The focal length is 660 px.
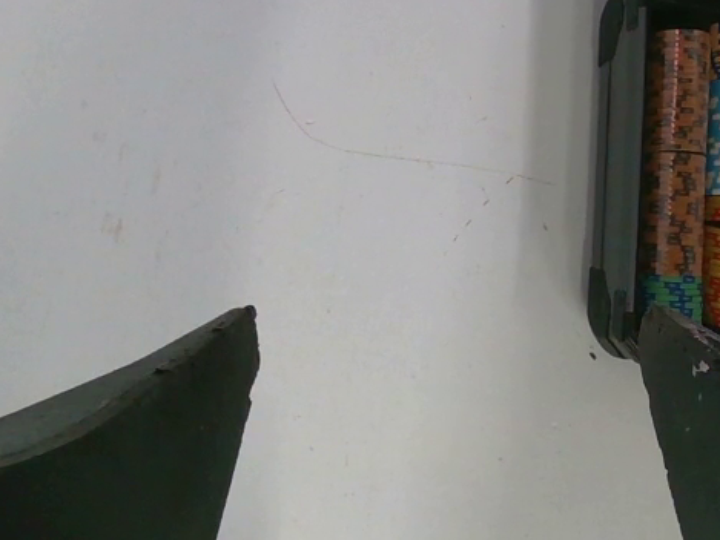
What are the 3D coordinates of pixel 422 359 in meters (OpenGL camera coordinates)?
(0.036, -0.049, -0.365)

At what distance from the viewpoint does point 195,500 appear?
120mm

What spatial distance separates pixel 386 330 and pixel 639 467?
179mm

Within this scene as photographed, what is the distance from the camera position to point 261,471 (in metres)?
0.354

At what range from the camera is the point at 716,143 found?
0.351 metres

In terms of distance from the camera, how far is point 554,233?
0.373 m

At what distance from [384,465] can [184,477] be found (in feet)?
0.857

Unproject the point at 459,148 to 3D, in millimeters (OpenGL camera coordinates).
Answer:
(57, 69, -364)

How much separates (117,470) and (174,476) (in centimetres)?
1.8

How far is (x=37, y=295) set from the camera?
33.7 cm

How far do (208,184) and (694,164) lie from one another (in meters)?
0.258

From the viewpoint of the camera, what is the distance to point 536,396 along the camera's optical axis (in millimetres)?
375

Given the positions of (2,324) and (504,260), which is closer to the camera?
(2,324)

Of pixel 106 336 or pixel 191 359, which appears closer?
pixel 191 359

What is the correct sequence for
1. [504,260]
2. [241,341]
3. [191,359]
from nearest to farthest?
[191,359], [241,341], [504,260]

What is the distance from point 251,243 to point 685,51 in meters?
0.255

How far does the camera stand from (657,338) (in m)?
0.129

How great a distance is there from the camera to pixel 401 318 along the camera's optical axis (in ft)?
1.188

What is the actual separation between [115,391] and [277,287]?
25.2cm

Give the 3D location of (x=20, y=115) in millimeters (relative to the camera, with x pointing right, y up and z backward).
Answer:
(-159, 74, -333)

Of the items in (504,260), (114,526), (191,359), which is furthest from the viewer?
(504,260)

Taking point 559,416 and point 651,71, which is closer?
point 651,71

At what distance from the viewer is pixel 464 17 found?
362mm
